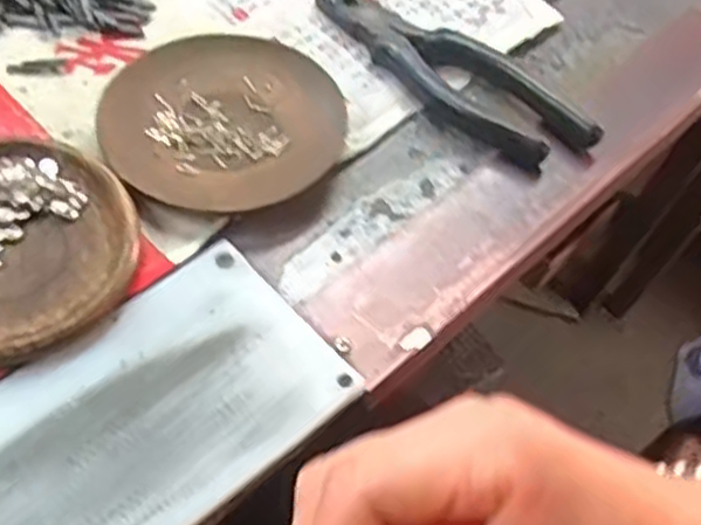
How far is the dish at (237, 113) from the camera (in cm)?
40.5
